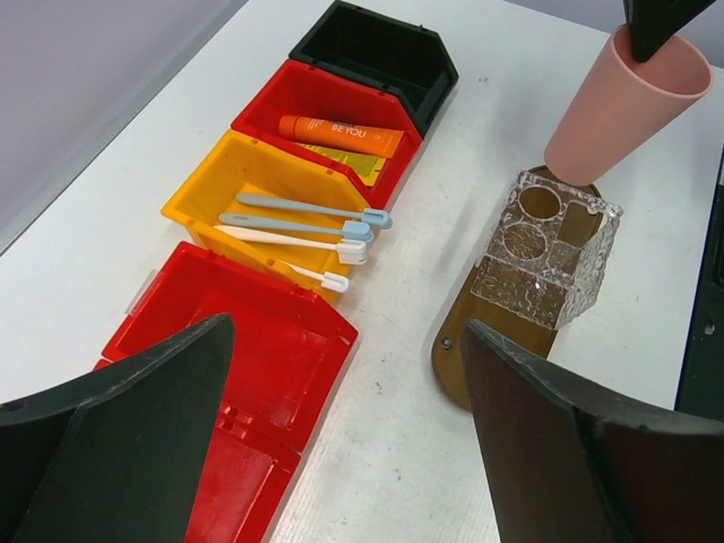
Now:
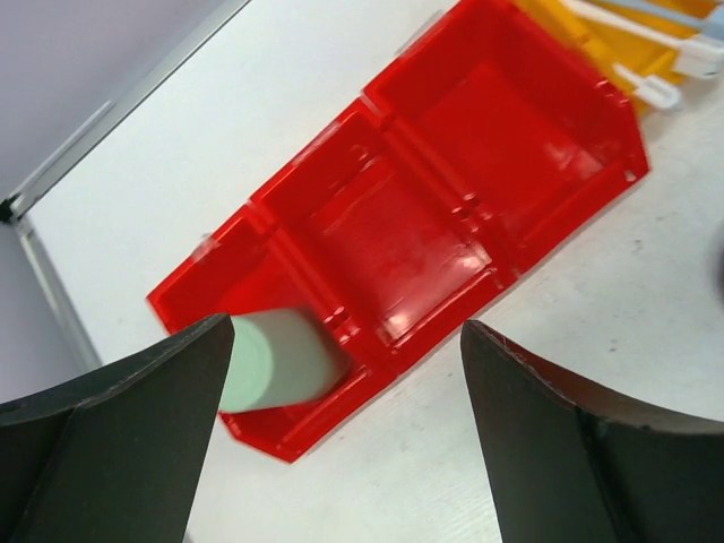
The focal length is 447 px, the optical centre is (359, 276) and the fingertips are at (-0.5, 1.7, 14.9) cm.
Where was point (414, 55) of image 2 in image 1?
[143, 309]
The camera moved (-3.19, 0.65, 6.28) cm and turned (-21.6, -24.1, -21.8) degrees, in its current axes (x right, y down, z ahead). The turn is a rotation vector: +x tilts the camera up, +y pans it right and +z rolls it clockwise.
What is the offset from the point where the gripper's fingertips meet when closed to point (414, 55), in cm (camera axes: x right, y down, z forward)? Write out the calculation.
In image 1: (143, 309)
Lens distortion: too large to triangulate
Depth by eye ≈ 33.0 cm
Right of the camera ≈ 4.1 cm
Down from the camera ≈ -16.5 cm
From the fingertips = (right, down, depth) - fingertips = (4.1, -16.5, 33.0) - (-0.5, 1.7, 14.9) = (4.6, -18.2, 18.1) cm
If I closed now, would that point be between the fingertips? no
